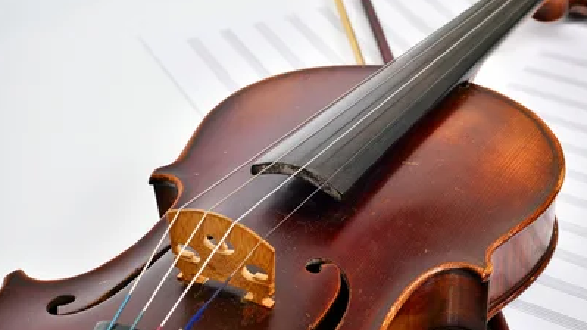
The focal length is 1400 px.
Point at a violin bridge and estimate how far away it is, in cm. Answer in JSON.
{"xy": [222, 254], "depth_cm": 48.7}
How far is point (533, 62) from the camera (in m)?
0.781
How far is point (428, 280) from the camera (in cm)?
51.7
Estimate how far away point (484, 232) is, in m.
0.541
